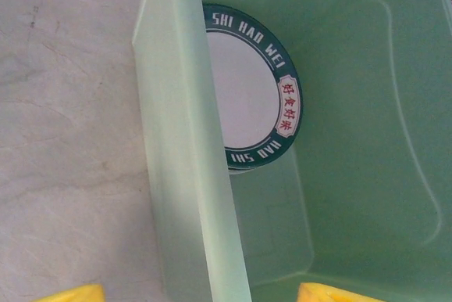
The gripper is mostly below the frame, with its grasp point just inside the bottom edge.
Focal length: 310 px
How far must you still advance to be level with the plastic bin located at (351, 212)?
about 8.8 inches
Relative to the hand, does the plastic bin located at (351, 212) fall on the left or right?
right
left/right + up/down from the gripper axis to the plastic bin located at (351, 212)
6.7 inches right, then 4.2 inches down
